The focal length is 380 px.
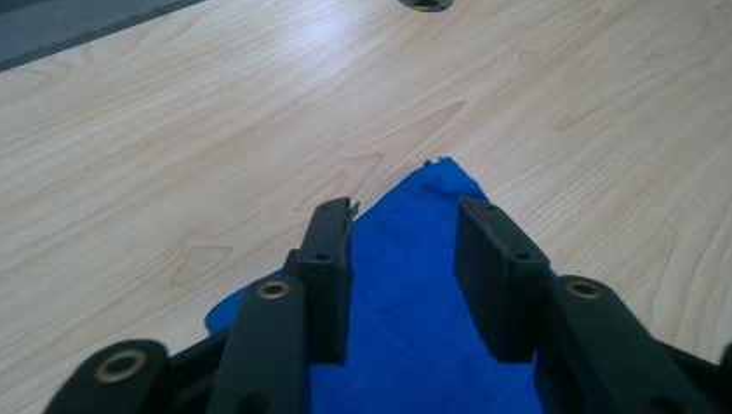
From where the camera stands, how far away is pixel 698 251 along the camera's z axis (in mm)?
209

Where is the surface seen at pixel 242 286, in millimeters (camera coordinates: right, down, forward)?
(-59, 38, 180)

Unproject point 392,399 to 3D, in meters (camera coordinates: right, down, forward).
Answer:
(0.011, 0.079, 0.155)

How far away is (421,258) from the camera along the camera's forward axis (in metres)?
0.187

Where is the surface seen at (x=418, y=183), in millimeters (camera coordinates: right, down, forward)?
(26, -12, 190)

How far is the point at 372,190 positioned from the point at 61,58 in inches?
8.70

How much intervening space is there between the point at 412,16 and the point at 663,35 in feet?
0.674

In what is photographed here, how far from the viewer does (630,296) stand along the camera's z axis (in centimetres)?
19.2

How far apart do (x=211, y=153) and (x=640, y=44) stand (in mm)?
331

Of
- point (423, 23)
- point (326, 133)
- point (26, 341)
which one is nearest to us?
point (26, 341)

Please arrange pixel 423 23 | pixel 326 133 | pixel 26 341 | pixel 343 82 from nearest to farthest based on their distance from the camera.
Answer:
pixel 26 341, pixel 326 133, pixel 343 82, pixel 423 23

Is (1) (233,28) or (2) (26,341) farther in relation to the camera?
(1) (233,28)

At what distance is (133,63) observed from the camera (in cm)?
24.5

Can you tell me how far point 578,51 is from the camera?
285 millimetres

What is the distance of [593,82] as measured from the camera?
269 mm

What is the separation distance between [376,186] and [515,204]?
80 mm

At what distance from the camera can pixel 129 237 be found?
0.615ft

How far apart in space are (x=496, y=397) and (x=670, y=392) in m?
0.129

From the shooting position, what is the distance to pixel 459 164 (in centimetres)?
22.5

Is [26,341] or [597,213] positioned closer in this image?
[26,341]

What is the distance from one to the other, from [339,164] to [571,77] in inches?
7.26

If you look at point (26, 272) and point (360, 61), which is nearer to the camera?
point (26, 272)

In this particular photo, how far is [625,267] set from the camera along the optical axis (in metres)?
0.200
